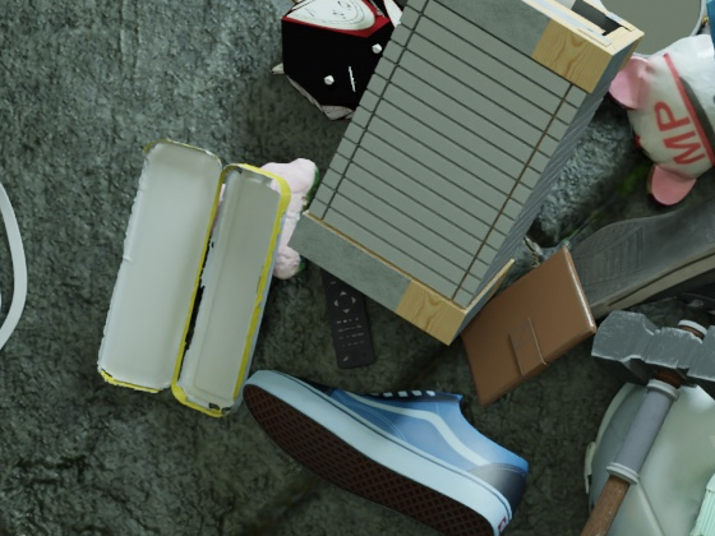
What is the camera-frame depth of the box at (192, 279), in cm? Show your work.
Edge pixels: (212, 152), (152, 393)
Physical span across the line of sight ≈ 20.1 cm
Apparent span = √((212 - 152)² + (393 - 152)²) = 248 px
Focal length ≈ 1170 px
Depth = focal length · physical span / apparent span = 1170 · 20.1 / 248 = 94.8 cm
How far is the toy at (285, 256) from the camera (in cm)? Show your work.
Edge pixels: (278, 162), (291, 278)
Physical span across the line of sight ≈ 9.7 cm
Apparent span = √((291 - 278)² + (278 - 162)²) = 117 px
Depth = focal length · physical span / apparent span = 1170 · 9.7 / 117 = 97.0 cm
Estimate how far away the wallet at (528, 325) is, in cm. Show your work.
Edge pixels: (566, 244), (481, 405)
Physical span across the line of sight ≈ 14.7 cm
Apparent span = √((566 - 481)² + (405 - 244)²) = 182 px
Depth = focal length · physical span / apparent span = 1170 · 14.7 / 182 = 94.5 cm
